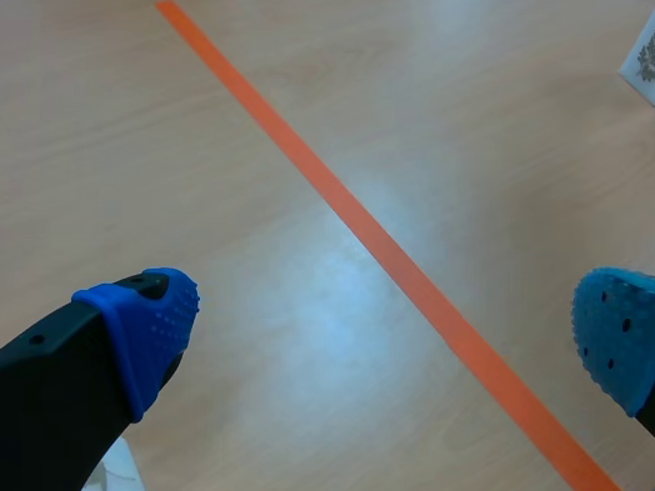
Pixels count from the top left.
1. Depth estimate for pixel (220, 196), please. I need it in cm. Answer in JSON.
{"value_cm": 35.3}
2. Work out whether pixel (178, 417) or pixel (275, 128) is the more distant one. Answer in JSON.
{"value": "pixel (275, 128)"}
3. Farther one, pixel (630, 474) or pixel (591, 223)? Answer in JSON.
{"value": "pixel (591, 223)"}
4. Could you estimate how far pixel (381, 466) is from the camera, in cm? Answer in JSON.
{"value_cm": 24.3}
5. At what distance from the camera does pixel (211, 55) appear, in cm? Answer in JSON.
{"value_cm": 45.6}
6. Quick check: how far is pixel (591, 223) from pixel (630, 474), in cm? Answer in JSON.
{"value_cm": 16.6}
